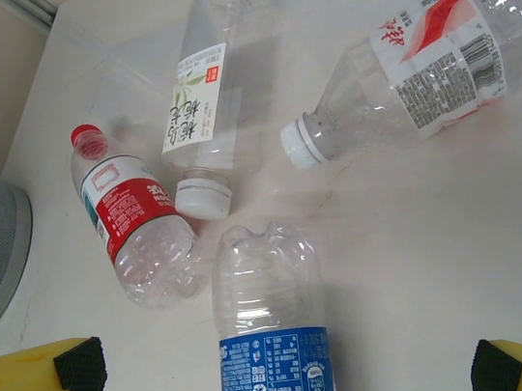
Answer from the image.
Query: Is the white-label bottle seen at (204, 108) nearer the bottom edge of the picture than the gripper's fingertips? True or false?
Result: False.
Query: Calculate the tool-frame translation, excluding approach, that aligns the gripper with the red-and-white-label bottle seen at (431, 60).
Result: The alignment correction needed for the red-and-white-label bottle seen at (431, 60) in gripper coordinates is 67 mm to the right and 61 mm up.
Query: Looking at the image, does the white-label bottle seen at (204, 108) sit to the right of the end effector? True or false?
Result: false
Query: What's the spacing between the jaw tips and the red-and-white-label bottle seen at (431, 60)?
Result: 156 mm, roughly.
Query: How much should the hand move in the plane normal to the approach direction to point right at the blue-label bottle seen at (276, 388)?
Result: The sideways and vertical offset from the gripper's axis to the blue-label bottle seen at (276, 388) is 5 mm to the left and 81 mm down.
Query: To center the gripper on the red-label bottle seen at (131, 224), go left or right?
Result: Left, judging by the image.
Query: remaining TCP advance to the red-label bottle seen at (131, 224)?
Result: 171 mm.
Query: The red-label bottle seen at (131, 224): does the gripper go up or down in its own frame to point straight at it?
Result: In the gripper's own frame, the vertical direction toward the red-label bottle seen at (131, 224) is down.
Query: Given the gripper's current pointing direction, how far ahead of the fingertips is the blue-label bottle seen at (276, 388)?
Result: 58 mm in the pointing direction.
